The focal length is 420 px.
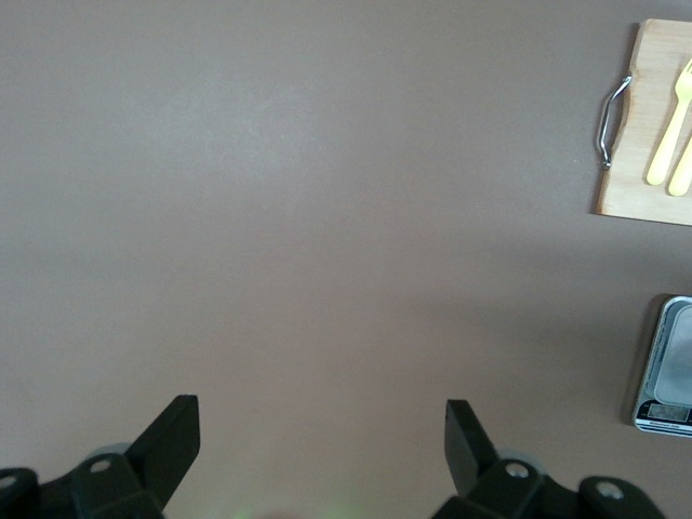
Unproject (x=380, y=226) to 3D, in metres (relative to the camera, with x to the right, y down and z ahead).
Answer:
(0.043, -0.053, 0.589)

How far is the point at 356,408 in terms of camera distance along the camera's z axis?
643 millimetres

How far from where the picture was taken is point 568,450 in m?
0.635

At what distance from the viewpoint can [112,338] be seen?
645mm

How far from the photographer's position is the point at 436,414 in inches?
25.10

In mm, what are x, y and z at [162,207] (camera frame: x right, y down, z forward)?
(-269, -82, 601)

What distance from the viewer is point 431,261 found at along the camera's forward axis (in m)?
0.593

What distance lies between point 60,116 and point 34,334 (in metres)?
0.338

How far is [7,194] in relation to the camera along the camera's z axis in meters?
0.611

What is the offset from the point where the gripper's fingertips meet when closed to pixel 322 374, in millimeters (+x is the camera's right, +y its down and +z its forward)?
(-30, 105, 472)

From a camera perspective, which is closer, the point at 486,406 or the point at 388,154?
the point at 388,154

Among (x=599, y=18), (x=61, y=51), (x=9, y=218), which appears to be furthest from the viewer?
(x=9, y=218)

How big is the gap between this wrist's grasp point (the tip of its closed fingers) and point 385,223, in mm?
444

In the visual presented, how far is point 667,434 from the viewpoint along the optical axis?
59.5 centimetres

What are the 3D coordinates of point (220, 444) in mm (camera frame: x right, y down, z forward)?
(-208, 290, 670)

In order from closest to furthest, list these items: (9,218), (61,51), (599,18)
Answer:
1. (599,18)
2. (61,51)
3. (9,218)

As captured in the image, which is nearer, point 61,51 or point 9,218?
point 61,51

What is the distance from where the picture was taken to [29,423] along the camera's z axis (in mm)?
682

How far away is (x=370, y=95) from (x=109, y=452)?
0.528 meters

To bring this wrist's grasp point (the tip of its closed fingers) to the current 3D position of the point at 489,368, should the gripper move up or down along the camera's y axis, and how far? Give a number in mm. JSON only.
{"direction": "down", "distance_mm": 92}

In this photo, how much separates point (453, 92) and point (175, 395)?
1.990 feet

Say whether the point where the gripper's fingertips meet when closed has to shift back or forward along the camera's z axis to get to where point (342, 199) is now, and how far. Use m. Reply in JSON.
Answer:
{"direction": "forward", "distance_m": 0.420}

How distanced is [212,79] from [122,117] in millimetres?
139

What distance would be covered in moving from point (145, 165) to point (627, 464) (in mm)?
841

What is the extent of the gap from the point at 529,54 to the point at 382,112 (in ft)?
0.659

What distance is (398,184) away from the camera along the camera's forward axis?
1.889ft
